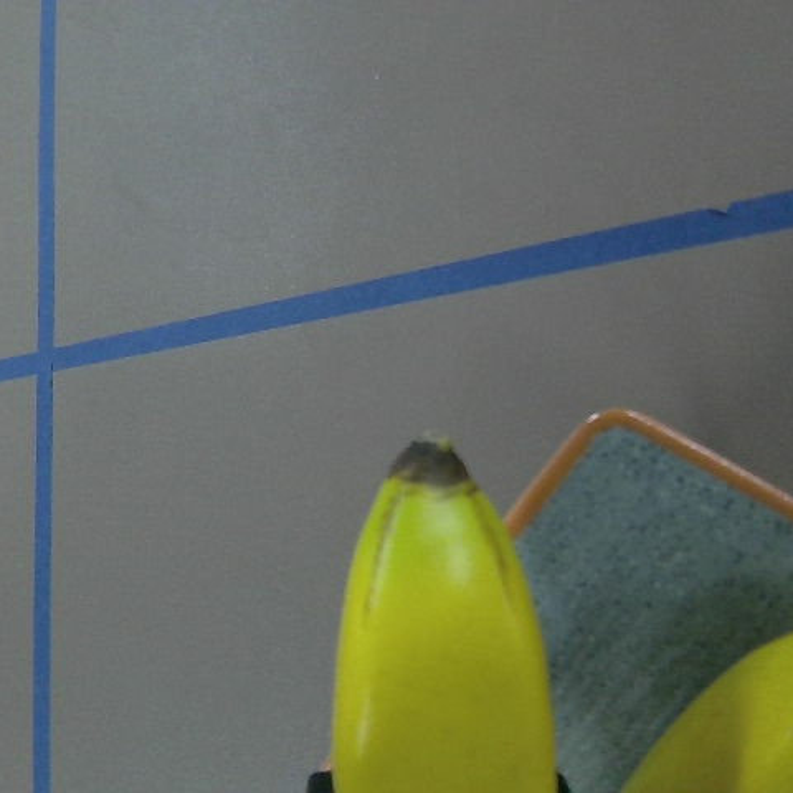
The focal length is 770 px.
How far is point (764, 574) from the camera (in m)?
0.145
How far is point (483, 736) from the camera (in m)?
0.107
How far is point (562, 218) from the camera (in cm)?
22.9
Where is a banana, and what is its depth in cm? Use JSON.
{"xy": [443, 706], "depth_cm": 10.8}
